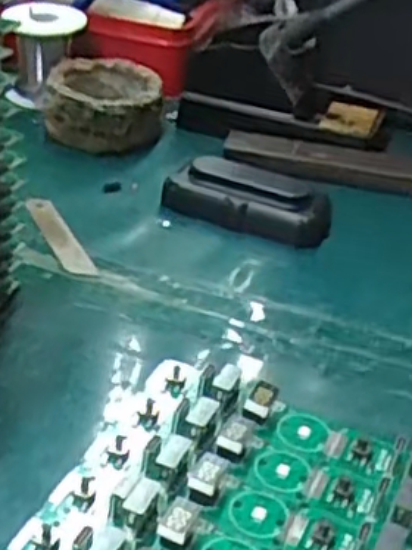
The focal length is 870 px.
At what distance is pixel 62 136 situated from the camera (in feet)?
2.09

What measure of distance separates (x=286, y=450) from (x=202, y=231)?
0.964 feet

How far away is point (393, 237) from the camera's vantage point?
22.72 inches

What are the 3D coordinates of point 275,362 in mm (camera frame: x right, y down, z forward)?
(36, 46, 455)

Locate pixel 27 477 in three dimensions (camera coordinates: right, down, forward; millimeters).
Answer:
(-78, 88, 371)

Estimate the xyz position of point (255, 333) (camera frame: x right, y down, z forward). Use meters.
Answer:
(0.027, 0.032, 0.478)

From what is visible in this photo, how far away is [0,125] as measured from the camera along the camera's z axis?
42.7 cm

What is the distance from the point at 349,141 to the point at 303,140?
0.106ft

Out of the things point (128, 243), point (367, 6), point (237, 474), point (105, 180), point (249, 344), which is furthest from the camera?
point (367, 6)

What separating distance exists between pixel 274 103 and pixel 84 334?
27.0 centimetres

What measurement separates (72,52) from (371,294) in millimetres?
317

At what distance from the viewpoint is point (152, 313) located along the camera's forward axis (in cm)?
48.4

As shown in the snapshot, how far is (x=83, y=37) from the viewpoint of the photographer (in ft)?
2.26

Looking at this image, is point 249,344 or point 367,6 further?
point 367,6

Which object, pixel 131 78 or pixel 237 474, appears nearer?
pixel 237 474

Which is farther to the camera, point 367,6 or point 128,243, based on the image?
point 367,6

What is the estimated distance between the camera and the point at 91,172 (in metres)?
0.61

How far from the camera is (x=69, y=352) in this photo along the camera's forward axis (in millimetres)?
451

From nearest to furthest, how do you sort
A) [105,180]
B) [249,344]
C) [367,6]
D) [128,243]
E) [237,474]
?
1. [237,474]
2. [249,344]
3. [128,243]
4. [105,180]
5. [367,6]

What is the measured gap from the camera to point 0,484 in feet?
1.21

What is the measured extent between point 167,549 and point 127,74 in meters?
0.49

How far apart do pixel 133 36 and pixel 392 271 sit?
29.5 centimetres

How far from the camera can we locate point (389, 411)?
43.1 cm
